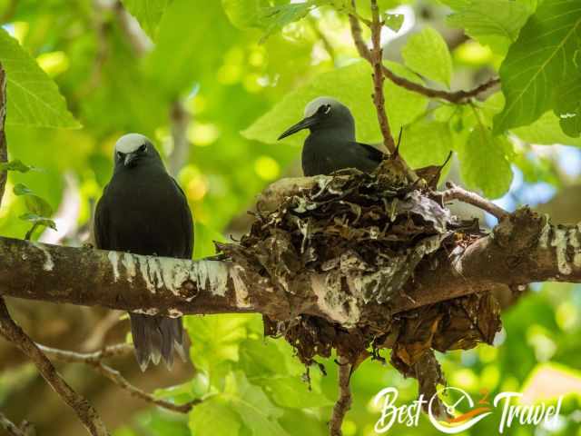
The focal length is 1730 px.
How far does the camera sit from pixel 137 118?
1594 centimetres

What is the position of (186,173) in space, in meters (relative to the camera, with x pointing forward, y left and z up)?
(19.59, 1.18, 0.51)

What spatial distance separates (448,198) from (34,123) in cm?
191

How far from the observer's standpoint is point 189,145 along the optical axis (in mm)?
17578

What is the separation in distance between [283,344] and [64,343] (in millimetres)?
6002

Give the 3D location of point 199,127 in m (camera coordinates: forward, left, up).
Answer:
(20.91, 1.10, 1.09)

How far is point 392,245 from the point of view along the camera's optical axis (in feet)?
23.3

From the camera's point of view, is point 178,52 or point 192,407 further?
point 178,52

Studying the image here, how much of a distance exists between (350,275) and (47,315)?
25.1 ft

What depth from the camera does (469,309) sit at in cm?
709

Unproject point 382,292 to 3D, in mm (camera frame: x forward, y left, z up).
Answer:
(6582, -350, -281)

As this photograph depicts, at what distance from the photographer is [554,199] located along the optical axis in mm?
14227

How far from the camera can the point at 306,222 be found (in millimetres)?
7211

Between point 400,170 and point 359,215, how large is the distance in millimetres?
644

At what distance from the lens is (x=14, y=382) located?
1661 cm

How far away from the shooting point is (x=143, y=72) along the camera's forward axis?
50.1 ft

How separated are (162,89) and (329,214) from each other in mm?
7929

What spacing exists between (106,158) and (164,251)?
7003 millimetres

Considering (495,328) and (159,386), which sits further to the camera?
(159,386)

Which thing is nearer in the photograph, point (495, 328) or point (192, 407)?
point (495, 328)

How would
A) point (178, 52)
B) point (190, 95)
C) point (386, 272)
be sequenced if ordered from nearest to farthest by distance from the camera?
point (386, 272)
point (178, 52)
point (190, 95)

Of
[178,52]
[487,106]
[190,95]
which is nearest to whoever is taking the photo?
[487,106]

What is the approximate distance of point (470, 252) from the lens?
6.16 m
